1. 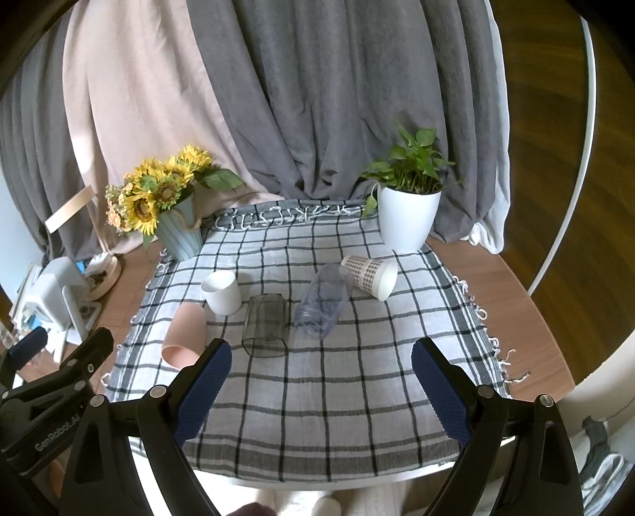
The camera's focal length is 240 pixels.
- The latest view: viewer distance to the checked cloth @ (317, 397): 31.2 centimetres
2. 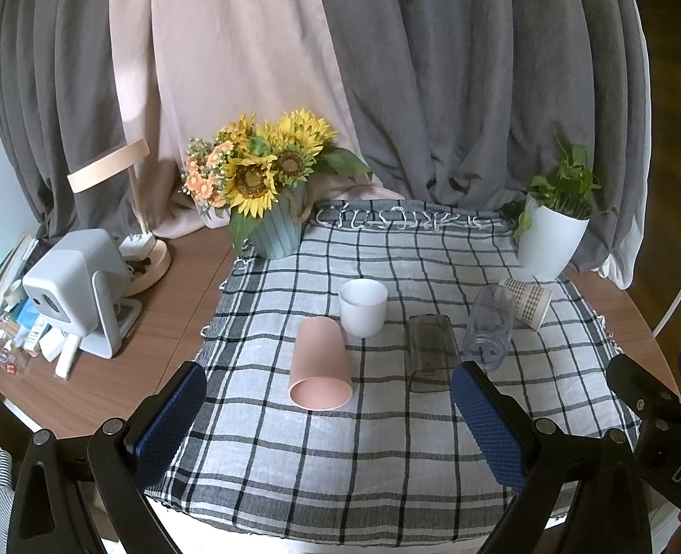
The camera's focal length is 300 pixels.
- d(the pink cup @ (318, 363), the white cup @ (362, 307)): 10.0 centimetres
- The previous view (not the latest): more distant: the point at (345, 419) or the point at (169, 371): the point at (169, 371)
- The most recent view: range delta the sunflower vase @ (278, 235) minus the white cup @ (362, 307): 16.0 centimetres
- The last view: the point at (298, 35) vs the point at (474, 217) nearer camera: the point at (298, 35)
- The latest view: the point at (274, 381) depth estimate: 37.1 centimetres
